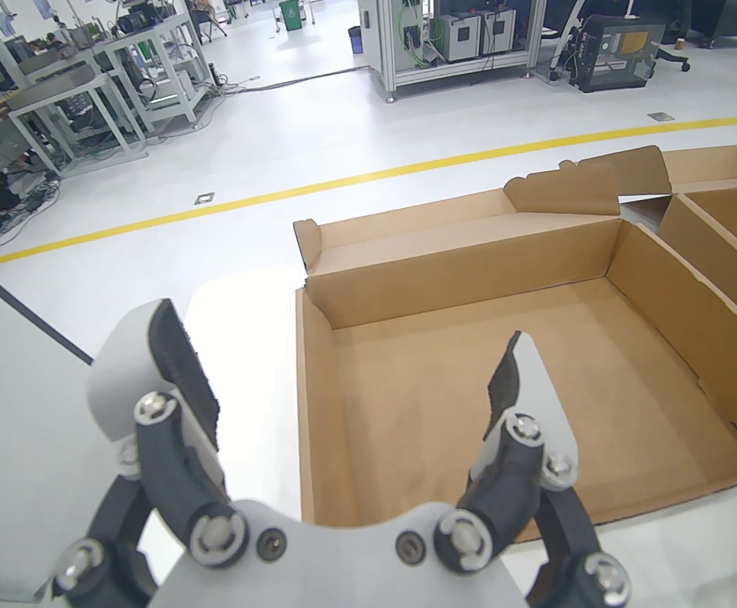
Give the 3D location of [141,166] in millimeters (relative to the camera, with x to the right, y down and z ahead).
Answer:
(-1971, -1211, 2670)

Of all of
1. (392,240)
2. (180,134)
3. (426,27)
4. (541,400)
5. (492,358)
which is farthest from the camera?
(180,134)

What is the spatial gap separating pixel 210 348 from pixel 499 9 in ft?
10.927

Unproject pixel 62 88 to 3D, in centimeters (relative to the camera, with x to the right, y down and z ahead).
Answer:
(-251.4, -179.5, 236.8)

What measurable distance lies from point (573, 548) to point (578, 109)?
293.5 cm

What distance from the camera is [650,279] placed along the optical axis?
303 millimetres

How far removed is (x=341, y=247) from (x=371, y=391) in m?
0.259

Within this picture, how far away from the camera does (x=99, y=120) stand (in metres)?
3.083

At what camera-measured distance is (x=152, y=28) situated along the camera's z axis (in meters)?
2.551

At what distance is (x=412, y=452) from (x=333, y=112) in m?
3.073

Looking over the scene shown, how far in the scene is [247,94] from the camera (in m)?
3.502

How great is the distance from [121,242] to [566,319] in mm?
2396

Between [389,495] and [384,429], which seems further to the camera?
[384,429]

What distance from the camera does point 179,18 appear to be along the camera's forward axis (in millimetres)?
3021

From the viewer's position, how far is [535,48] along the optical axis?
8.527 ft

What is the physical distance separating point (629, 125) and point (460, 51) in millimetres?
1316

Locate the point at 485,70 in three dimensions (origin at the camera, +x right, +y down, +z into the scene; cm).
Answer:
(101.4, -202.5, 290.7)

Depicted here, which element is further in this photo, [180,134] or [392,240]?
[180,134]

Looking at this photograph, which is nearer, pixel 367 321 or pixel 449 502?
pixel 449 502

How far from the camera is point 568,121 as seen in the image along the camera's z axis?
2172 mm

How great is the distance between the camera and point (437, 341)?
0.326 meters

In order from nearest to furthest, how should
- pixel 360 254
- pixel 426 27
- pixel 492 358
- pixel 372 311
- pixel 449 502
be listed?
pixel 449 502
pixel 492 358
pixel 372 311
pixel 360 254
pixel 426 27

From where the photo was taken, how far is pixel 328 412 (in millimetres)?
249
